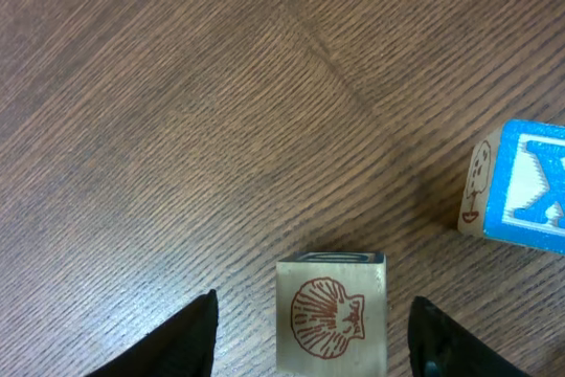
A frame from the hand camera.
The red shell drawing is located 0.3 inches from the end effector's fingertips.
